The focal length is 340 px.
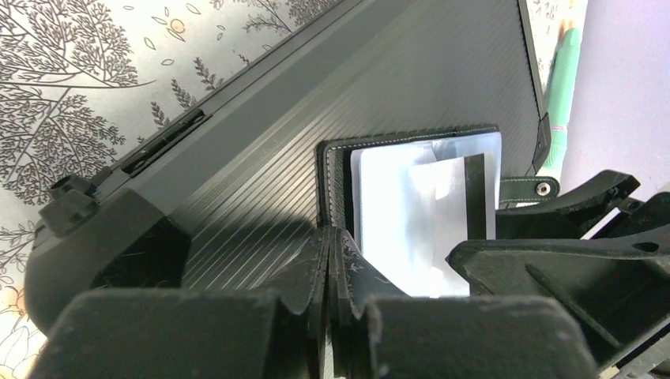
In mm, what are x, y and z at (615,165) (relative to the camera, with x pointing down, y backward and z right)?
(-53, -640, 532)

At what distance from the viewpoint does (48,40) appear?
6.21 inches

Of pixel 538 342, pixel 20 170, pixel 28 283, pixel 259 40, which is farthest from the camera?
pixel 259 40

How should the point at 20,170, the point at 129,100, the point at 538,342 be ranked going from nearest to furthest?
1. the point at 538,342
2. the point at 20,170
3. the point at 129,100

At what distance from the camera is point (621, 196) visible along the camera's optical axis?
19.5 cm

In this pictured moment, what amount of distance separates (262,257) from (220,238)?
2.0 cm

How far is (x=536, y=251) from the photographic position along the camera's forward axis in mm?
152

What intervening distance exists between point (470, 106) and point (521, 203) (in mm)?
114

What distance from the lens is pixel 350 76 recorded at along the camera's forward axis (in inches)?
6.04

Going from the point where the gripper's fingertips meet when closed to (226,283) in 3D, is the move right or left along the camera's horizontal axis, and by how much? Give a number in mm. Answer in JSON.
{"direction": "left", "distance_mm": 39}

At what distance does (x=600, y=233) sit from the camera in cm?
20.1

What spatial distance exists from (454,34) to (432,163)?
3.16 inches

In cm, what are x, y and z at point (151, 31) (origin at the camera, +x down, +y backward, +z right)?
(-8.8, -18.4, -10.1)

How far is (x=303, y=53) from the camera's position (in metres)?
0.148

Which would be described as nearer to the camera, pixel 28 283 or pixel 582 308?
pixel 28 283

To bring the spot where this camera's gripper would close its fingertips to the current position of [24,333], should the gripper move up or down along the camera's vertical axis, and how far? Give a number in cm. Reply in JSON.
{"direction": "down", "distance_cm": 5.2}

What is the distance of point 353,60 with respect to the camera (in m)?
0.153

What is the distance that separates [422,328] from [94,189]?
0.168m

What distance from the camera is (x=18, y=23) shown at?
5.93 inches

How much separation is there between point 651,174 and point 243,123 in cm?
76.6

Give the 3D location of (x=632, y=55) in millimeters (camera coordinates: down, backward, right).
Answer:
(-247, -603, 530)

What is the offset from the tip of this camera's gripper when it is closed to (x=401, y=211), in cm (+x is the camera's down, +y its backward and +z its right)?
(-1.0, -2.3, 3.5)

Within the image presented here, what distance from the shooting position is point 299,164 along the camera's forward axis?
143 mm

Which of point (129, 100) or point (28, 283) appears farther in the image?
point (129, 100)

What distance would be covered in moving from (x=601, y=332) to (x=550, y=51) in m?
0.540

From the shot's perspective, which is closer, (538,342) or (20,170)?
(538,342)

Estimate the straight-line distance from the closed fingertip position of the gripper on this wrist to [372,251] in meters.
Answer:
0.026
